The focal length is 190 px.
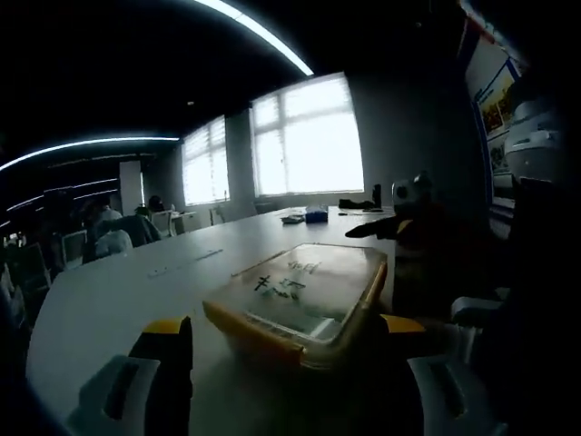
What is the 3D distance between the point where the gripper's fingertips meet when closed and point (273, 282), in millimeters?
94

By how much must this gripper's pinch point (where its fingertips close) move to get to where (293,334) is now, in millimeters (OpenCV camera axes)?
(7, 26, 1)

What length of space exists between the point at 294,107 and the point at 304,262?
293.3 cm

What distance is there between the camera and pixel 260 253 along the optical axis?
0.610 metres

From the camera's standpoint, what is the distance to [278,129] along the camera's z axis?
271.5cm

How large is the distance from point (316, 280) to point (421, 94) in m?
2.694

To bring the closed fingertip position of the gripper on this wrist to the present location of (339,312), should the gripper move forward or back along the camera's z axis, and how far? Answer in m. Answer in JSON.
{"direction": "forward", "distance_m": 0.021}

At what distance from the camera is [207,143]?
3.601 meters

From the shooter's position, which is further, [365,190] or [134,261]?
[365,190]

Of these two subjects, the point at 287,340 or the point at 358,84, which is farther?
the point at 358,84

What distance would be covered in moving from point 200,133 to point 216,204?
1820 mm

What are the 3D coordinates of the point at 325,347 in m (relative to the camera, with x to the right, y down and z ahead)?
(0.025, 0.079, 0.110)

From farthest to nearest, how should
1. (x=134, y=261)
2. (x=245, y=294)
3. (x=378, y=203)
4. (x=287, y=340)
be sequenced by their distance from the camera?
(x=378, y=203) → (x=134, y=261) → (x=245, y=294) → (x=287, y=340)

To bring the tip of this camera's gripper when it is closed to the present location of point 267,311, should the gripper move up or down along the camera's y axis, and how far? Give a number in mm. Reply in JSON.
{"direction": "down", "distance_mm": 21}

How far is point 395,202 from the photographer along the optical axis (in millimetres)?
368

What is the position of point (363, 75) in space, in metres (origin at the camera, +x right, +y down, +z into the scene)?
(1.022, -2.077, 1.798)

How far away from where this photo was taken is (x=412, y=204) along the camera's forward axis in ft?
1.054

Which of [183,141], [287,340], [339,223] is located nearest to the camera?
[287,340]

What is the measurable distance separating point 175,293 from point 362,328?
0.394 metres

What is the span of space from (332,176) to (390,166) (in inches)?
31.30

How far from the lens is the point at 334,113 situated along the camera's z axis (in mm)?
2212

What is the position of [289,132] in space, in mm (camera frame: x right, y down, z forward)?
(23, -1479, 2627)

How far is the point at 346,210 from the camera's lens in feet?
5.049

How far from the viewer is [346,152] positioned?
2263 mm

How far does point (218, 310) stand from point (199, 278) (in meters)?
0.326

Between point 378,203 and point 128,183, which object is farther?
point 128,183

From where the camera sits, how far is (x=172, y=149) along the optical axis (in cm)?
426.5
